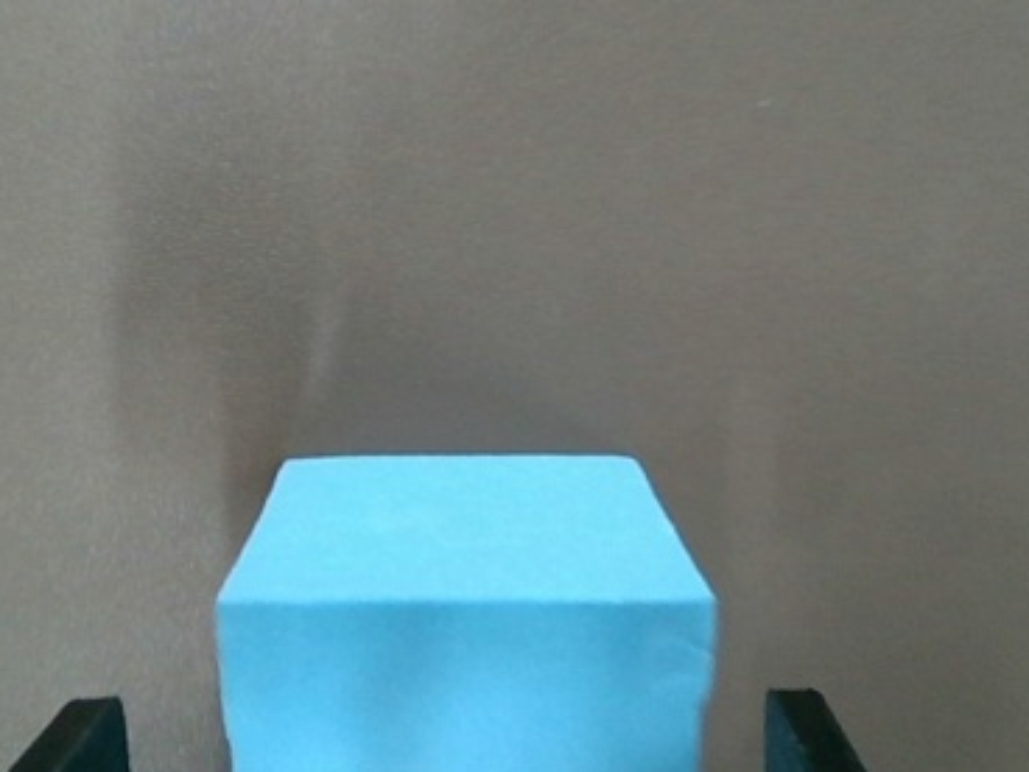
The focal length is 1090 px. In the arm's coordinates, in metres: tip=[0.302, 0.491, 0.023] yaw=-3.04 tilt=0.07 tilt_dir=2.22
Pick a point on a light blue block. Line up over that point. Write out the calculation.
Light blue block: pixel (465, 641)
Going straight down, the gripper lands at: (447, 711)
Error right in the image ~ 0.003 m
Error up in the image ~ 0.028 m
Image right, in the arm's axes = (cos(yaw), sin(yaw)) = (cos(-3.04), sin(-3.04)) = (-0.995, -0.101)
Image up, in the arm's axes = (-sin(yaw), cos(yaw)) = (0.101, -0.995)
Move = error right * image right + error up * image up = 0.003 * (-0.995, -0.101) + 0.028 * (0.101, -0.995) = (0.000, -0.028) m
Goal = tip + move = (0.302, 0.491) + (0.000, -0.028) = (0.302, 0.463) m
Length of the move = sqrt(0.000**2 + (-0.028)**2) = 0.028 m
Already lined up (within 0.02 m)? 0.028 >= 0.02, so no
